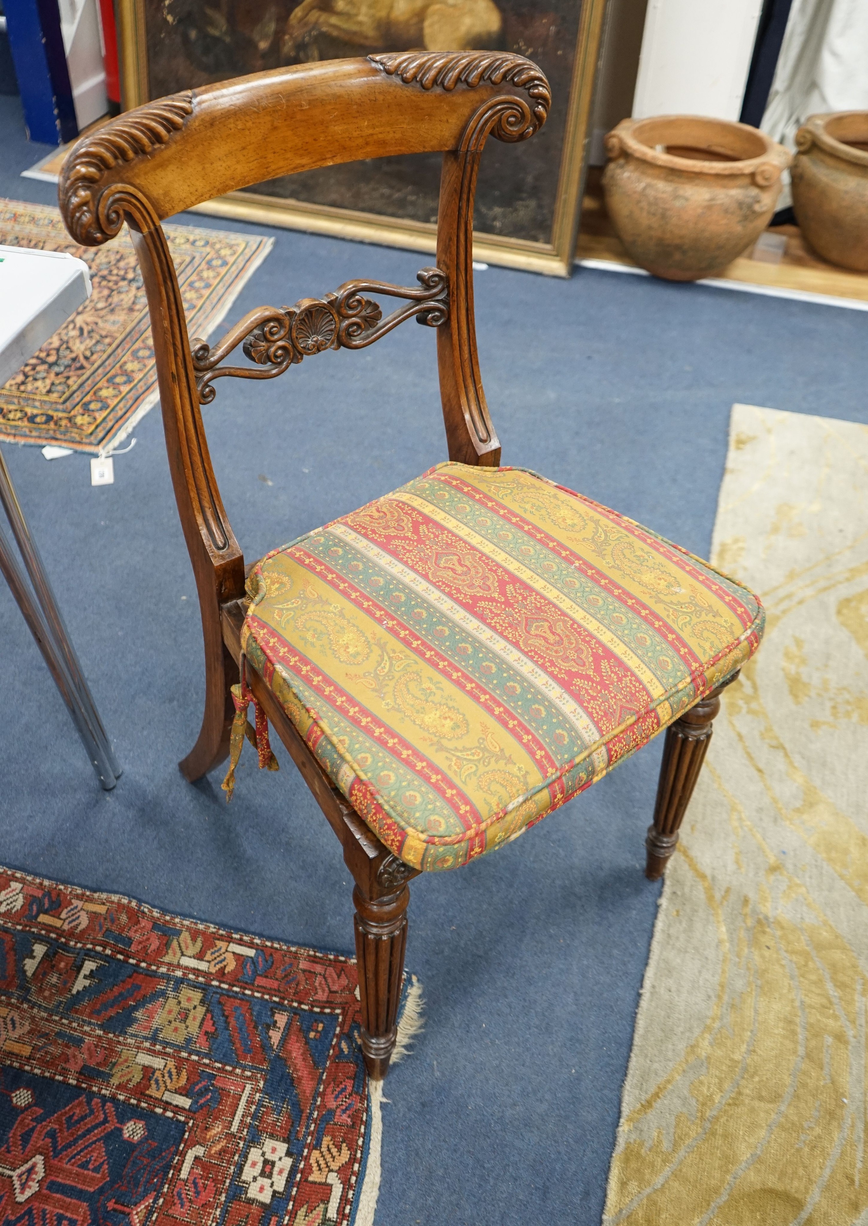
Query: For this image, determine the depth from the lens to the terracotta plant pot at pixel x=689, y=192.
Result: It's roughly 102.7 inches from the lens.
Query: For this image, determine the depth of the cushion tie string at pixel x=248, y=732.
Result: It's roughly 57.9 inches from the lens.
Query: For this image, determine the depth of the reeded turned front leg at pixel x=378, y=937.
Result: It's roughly 50.9 inches from the lens.
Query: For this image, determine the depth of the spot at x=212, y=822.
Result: It's roughly 66.0 inches from the lens.
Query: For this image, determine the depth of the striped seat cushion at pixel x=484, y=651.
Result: It's roughly 51.1 inches from the lens.
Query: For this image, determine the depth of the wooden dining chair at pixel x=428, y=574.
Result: It's roughly 53.9 inches from the lens.
